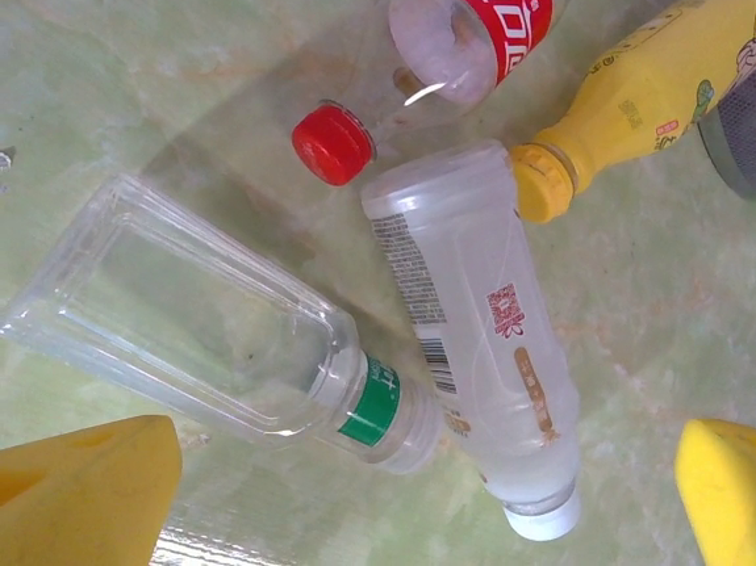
If this image were projected onto a thin screen and watched from in front of the screen, would the red-capped cola bottle seen at (x=460, y=28) appear to the right or left of the yellow squeeze bottle seen at (x=658, y=68)?
left
To slide the red-capped cola bottle seen at (x=460, y=28) toward the yellow squeeze bottle seen at (x=658, y=68), which way do I push it, right or left, from the camera's view?
right
Rejecting the object shown higher in the frame, which of the frosted bottle seen at (x=479, y=343) or the red-capped cola bottle seen at (x=460, y=28) would be chosen?
the frosted bottle
Pushing a blind up over this picture from the bottom, which disappears first: the frosted bottle seen at (x=479, y=343) or the yellow squeeze bottle seen at (x=658, y=68)?
the frosted bottle
